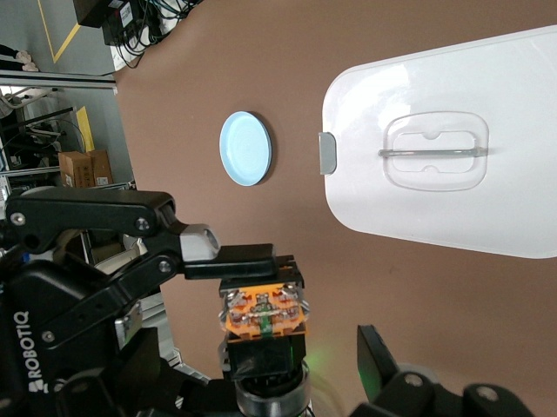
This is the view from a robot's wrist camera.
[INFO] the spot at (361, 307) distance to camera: 28 in
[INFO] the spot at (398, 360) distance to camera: 27 in
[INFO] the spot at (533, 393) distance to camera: 21 in
